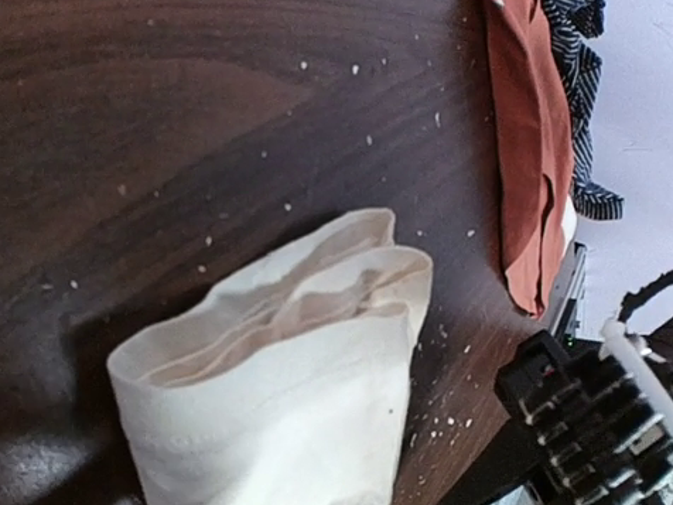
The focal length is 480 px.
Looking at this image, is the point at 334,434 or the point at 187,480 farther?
the point at 334,434

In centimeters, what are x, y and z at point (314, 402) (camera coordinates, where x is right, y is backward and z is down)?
(-0.5, -11.3, 3.7)

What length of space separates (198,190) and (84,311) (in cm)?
4.0

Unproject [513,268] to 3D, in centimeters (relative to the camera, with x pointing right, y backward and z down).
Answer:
(12.0, -30.7, 0.9)

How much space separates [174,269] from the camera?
105mm

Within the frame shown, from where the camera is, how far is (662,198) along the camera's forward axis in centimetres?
55.3

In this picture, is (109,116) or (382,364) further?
(382,364)

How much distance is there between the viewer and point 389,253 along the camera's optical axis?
14.5cm

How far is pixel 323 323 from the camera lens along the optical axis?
0.378ft

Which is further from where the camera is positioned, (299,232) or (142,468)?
(299,232)

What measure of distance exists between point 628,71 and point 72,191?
648 millimetres

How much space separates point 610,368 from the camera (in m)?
0.08

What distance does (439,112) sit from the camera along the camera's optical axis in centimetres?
21.5

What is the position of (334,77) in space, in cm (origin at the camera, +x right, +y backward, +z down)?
(0.0, -15.0, -5.8)

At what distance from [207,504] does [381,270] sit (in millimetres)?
81

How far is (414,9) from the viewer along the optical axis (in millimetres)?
195

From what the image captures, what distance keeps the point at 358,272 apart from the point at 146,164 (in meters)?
0.06

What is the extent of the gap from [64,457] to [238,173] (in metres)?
0.08

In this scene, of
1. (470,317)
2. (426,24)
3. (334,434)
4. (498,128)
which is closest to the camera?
(334,434)

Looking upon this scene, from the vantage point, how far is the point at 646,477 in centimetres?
7.5

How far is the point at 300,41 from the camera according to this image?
0.14 m

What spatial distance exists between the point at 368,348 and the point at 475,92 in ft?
0.62

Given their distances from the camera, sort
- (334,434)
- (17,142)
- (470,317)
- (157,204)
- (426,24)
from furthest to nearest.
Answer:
(470,317), (426,24), (334,434), (157,204), (17,142)
